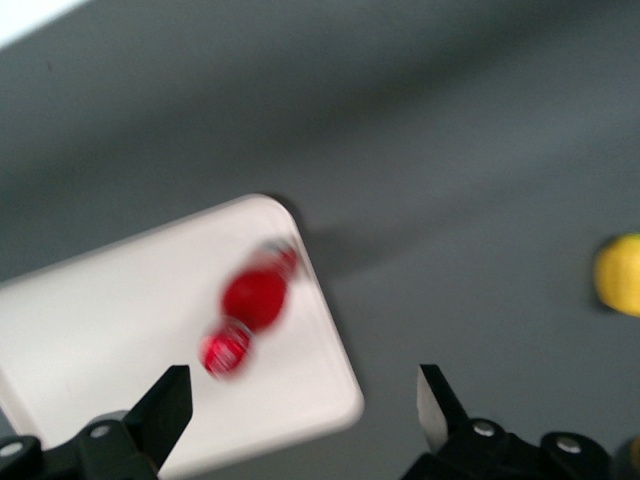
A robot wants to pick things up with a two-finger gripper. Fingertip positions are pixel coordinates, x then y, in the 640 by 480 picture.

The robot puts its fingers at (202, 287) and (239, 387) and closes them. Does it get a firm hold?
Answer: Yes

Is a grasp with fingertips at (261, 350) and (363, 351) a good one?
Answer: No

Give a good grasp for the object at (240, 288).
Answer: [[205, 306], [276, 334]]

